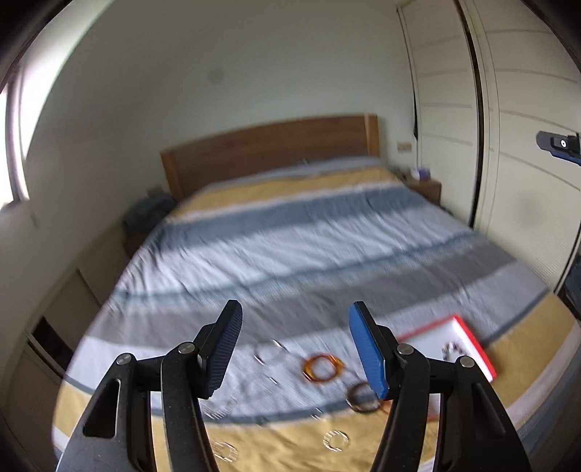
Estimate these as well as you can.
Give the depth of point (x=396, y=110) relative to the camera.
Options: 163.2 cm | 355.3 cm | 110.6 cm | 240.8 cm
163.2 cm

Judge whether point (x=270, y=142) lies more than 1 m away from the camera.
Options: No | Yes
Yes

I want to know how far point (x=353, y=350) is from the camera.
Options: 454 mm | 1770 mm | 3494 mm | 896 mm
454 mm

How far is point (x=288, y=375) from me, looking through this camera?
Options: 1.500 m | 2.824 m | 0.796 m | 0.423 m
0.423 m

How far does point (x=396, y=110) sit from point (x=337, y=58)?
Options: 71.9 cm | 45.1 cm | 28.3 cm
71.9 cm

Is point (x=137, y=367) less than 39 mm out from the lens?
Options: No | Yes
No

